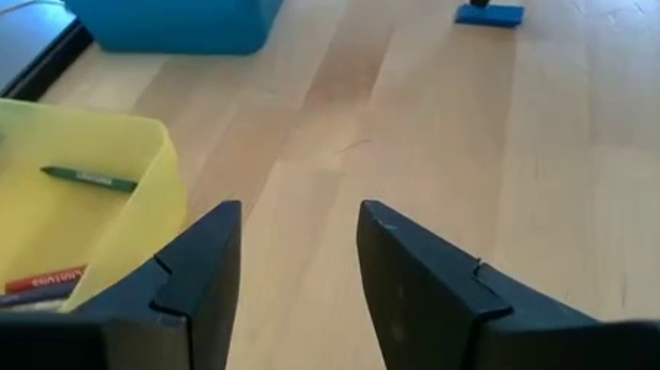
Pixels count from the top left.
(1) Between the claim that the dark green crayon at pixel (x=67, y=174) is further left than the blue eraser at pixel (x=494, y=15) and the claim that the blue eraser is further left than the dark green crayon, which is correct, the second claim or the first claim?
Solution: the first claim
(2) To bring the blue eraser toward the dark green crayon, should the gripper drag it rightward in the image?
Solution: no
